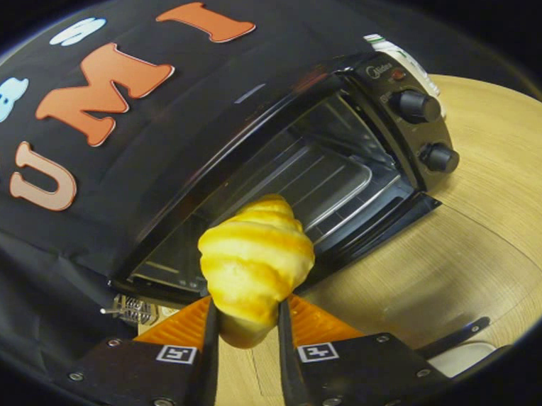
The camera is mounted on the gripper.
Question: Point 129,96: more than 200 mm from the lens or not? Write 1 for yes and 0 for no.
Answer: 1

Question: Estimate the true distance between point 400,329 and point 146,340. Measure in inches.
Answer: 8.8

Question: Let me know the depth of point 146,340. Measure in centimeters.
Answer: 7.3

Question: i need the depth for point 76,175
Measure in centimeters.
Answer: 61.0

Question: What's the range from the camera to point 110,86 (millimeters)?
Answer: 492

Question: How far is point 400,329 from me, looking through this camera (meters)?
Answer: 0.172

